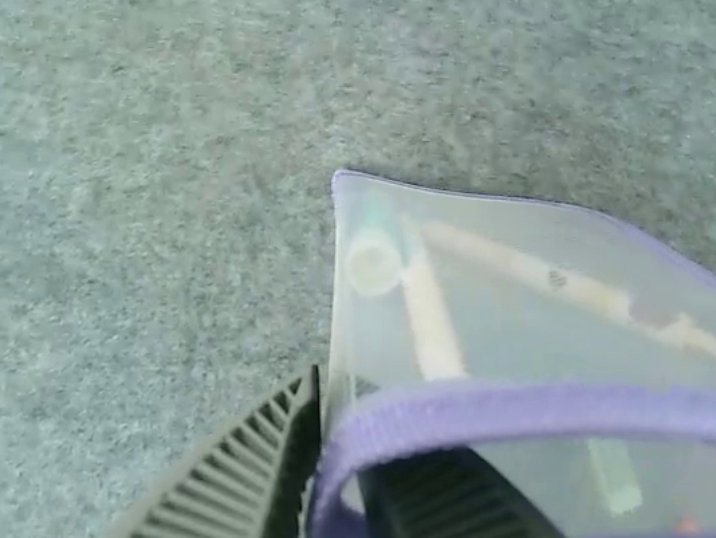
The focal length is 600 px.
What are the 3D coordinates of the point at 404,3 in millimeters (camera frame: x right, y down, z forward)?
(23, -131, 304)

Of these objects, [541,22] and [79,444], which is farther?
[541,22]

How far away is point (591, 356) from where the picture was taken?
26.2 cm

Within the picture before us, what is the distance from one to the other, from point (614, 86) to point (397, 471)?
0.870ft

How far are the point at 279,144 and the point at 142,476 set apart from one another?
0.17 meters

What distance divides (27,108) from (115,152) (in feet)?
0.15

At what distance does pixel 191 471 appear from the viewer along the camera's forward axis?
0.320 feet

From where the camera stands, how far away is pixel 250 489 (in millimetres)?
94

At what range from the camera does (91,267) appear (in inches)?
11.11

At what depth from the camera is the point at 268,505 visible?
9.1cm

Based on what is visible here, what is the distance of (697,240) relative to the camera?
0.29 meters

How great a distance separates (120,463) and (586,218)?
241mm

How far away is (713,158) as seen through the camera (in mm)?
298

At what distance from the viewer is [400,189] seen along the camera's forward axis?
0.932 ft

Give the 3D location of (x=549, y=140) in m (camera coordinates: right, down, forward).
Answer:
(0.093, -0.063, 0.297)

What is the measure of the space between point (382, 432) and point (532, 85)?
246mm

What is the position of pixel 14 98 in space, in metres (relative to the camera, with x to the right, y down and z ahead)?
(-0.162, -0.080, 0.292)

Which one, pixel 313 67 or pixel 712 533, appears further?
pixel 313 67

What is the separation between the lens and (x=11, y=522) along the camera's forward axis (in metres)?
0.27

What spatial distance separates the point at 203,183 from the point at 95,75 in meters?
0.07

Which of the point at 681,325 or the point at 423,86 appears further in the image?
the point at 423,86
